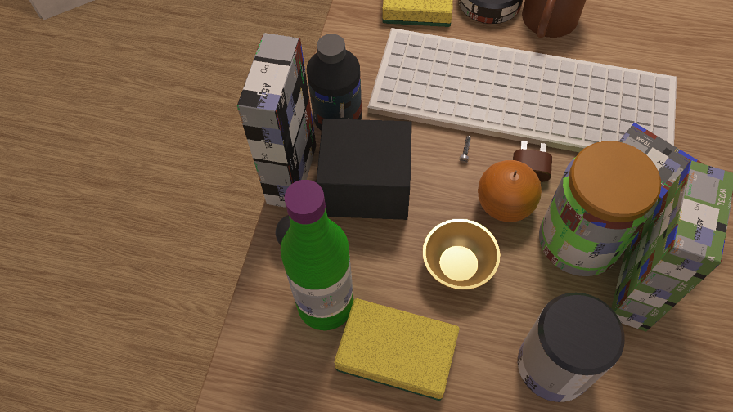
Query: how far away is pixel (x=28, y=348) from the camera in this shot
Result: 163.6 cm
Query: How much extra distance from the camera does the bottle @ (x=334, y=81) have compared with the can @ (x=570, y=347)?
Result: 15.7 cm
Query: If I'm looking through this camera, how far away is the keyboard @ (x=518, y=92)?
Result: 83.0 cm
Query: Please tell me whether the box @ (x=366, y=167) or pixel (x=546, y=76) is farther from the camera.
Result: Pixel (x=546, y=76)
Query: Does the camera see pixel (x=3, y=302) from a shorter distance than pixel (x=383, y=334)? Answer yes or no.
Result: No
